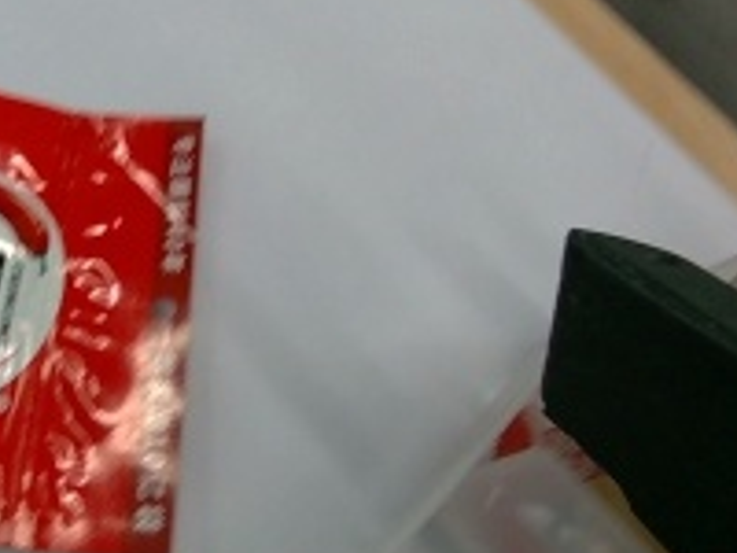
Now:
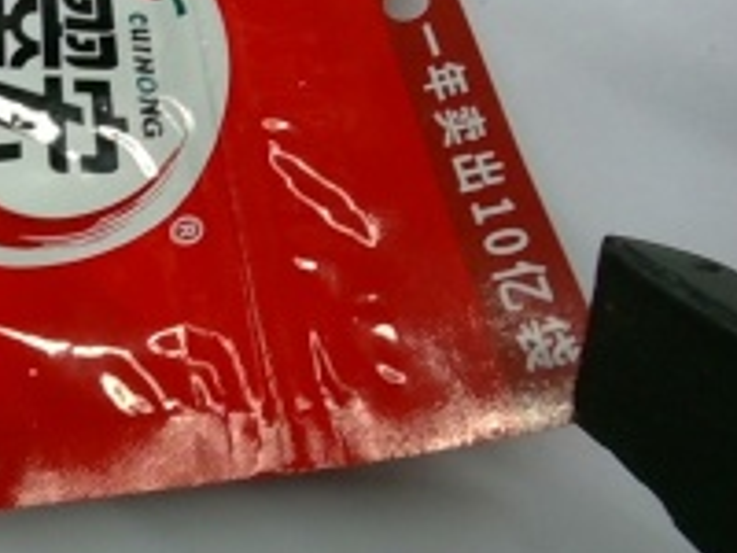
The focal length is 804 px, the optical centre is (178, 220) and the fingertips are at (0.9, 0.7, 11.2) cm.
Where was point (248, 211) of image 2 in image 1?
[35, 402]
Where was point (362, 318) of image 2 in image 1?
[69, 477]
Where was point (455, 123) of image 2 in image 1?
[159, 387]
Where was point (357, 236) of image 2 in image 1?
[84, 431]
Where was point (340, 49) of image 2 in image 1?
[118, 324]
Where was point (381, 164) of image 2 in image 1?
[112, 397]
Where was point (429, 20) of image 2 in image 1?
[171, 322]
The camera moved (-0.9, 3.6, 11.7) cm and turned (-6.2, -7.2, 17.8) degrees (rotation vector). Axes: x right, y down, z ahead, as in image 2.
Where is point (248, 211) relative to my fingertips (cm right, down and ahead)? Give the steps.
Match in image 1: (35, 402)
Lens distortion: small
Corrected for the turn = (35, 402) rotated by (6.2, 7.2, -17.8) degrees = (185, 331)
Disparity in y = 331 − 211 = 120 px
Pixels from centre = 331 − 220 = 111 px
Depth = (focal length × move down − pixels from centre × move ahead) / disparity = (804 × 3.6 − 111 × 11.7) / 120 = (2894.4 − 1298.7) / 120 = 1595.7 / 120 = 13.3 cm
Right of the camera = (x − centre x) × depth / focal length = (248 − 178) × 13.3 / 804 = 1.2 cm
Down from the camera = (y − centre y) × depth / focal length = (211 − 220) × 13.3 / 804 = -0.1 cm
Offset = (right, down, depth) − fingertips = (1.2, -0.1, 13.3) − (0.9, 0.7, 11.2) = (0.3, -0.8, 2.1) cm
If I closed now, would that point be between the fingertips? no
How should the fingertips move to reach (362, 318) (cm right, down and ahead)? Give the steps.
Match in image 1: (69, 477)
Lens distortion: small
Corrected for the turn = (69, 477) rotated by (6.2, 7.2, -17.8) degrees = (239, 389)
Disparity in x = 239 − 362 = -123 px
Pixels from centre = 239 − 178 = 61 px
Depth = (focal length × move right − pixels from centre × move ahead) / disparity = (804 × (-0.9) − 61 × 11.7) / (-123) = (-723.6 − 713.7) / (-123) = -1437.3 / (-123) = 11.7 cm
Right of the camera = (x − centre x) × depth / focal length = (362 − 178) × 11.7 / 804 = 2.7 cm
Down from the camera = (y − centre y) × depth / focal length = (318 − 220) × 11.7 / 804 = 1.4 cm
Offset = (right, down, depth) − fingertips = (2.7, 1.4, 11.7) − (0.9, 0.7, 11.2) = (1.8, 0.7, 0.5) cm
If I closed now, would that point be between the fingertips? yes
